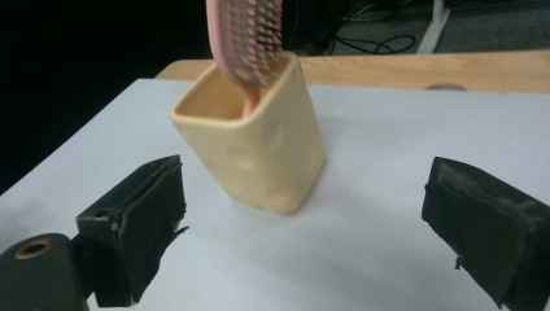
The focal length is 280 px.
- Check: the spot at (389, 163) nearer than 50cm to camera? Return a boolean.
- True
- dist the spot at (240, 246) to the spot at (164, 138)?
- The distance is about 22.5cm.
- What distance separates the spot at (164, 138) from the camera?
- Maybe 39.5cm.
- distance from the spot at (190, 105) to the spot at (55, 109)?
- I get 111.5cm.
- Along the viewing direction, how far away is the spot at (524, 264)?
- Maybe 6.0cm.
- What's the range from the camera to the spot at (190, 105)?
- 21.8cm or so.
